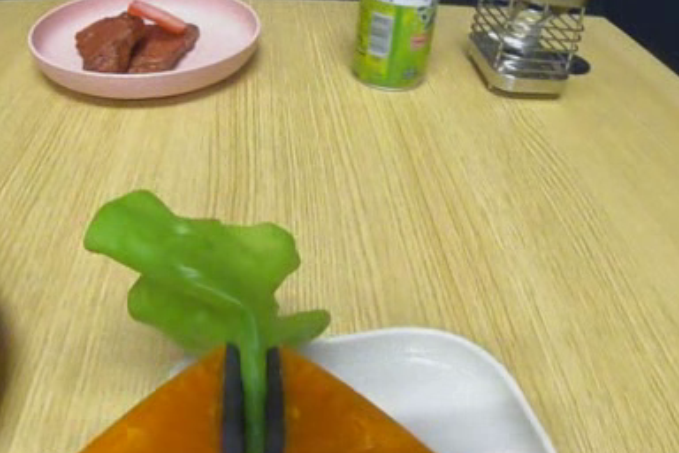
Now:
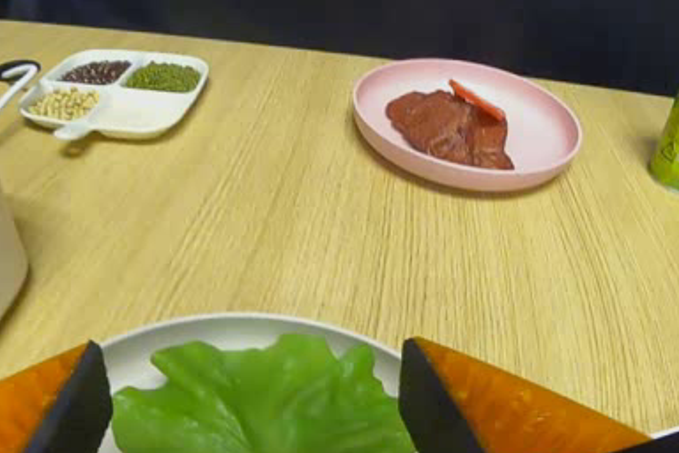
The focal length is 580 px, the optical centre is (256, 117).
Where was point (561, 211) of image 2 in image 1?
[223, 113]
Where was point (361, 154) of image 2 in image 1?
[36, 80]
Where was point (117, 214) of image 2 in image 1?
out of view
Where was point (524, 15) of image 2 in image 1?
out of view
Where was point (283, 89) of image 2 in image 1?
out of view
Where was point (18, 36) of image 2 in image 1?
out of view
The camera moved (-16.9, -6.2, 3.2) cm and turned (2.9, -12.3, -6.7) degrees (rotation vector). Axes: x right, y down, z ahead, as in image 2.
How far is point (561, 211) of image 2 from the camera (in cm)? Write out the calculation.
Match in image 1: (223, 113)
Lens distortion: too large to triangulate
Estimated depth ≈ 40.3 cm
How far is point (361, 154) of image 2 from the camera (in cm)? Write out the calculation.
Match in image 1: (36, 80)
Lens distortion: too large to triangulate
Estimated depth ≈ 48.2 cm
